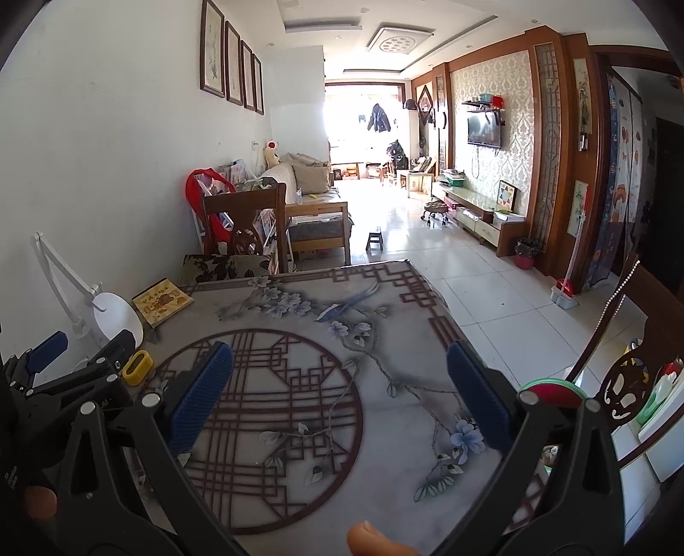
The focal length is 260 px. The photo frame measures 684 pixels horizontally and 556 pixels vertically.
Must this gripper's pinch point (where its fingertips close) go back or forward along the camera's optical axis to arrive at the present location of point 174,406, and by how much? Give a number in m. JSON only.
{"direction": "back", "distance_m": 0.064}

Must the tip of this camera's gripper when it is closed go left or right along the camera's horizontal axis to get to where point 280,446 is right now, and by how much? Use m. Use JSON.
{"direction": "left", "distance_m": 0.086}

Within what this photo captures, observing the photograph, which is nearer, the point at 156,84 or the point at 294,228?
the point at 156,84

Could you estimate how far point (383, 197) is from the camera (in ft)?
14.436

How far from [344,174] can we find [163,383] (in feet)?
16.980

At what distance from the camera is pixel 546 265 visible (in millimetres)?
1906

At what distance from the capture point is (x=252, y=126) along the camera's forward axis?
7.568 ft

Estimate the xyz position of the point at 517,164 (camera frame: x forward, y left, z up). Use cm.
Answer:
(219.8, -190.4, 111.5)

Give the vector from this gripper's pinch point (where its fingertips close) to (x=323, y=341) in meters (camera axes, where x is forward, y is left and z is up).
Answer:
(0.378, 0.033, -0.109)

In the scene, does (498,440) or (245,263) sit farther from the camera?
(245,263)

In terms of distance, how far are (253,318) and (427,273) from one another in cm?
185.2

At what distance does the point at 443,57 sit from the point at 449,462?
435.1 cm

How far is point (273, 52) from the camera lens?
2398mm

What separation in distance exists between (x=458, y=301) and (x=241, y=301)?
1.596 m

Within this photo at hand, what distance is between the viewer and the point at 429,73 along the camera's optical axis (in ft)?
11.359

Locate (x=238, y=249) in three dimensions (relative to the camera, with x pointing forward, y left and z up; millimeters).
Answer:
(1116, 451, 86)

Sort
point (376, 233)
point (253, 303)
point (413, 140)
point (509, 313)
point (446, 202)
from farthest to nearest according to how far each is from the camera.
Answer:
1. point (413, 140)
2. point (446, 202)
3. point (376, 233)
4. point (509, 313)
5. point (253, 303)

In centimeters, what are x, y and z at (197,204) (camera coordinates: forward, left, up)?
(106.6, 65.9, 29.6)

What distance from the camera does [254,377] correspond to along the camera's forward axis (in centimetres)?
43.0

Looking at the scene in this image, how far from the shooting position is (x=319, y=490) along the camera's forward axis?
24.8 cm

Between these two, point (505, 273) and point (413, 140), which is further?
point (413, 140)

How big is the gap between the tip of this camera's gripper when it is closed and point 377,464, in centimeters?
27.6

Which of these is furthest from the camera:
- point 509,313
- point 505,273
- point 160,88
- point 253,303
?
point 505,273

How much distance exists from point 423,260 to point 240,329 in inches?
82.95

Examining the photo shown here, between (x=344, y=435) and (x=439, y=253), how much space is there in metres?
2.399

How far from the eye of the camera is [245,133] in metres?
2.071

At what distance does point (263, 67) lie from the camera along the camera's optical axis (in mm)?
2582
